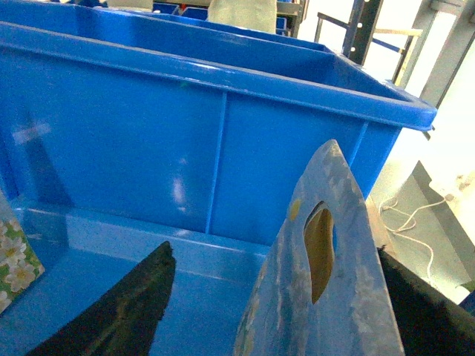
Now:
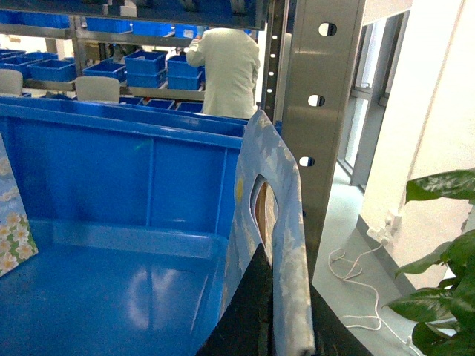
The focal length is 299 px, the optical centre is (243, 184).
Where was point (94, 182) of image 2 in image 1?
[124, 162]
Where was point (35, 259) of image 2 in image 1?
[39, 286]
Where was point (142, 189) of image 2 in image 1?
[204, 180]
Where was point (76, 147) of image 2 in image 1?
[90, 102]
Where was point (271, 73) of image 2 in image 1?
out of view
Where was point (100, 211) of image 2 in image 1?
[136, 206]
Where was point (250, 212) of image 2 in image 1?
moved
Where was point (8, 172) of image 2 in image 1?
out of view
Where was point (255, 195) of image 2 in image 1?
moved
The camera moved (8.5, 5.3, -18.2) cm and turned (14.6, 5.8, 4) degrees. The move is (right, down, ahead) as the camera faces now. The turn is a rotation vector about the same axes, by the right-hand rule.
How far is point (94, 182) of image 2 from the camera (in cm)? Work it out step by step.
Match in image 1: (124, 162)
Lens distortion: small
Corrected for the turn = (124, 162) rotated by (-14.6, -5.8, -4) degrees = (86, 250)
Disparity in y = 250 - 182 = 68 px
Pixels from centre = 250 - 184 = 66 px
Depth = (focal length * move down - pixels from centre * move ahead) / disparity = (299 * 5.3 - 66 * (-18.2)) / 68 = (1584.7 - (-1201.2)) / 68 = 2785.9 / 68 = 41.0 cm
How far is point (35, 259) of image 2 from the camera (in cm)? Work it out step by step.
Match in image 1: (39, 286)
Lens distortion: small
Corrected for the turn = (39, 286) rotated by (-14.6, -5.8, -4) degrees = (-32, 416)
Disparity in y = 416 - 259 = 157 px
Pixels from centre = 416 - 184 = 232 px
Depth = (focal length * move down - pixels from centre * move ahead) / disparity = (299 * 5.3 - 232 * (-18.2)) / 157 = (1584.7 - (-4222.4)) / 157 = 5807.1 / 157 = 37.0 cm
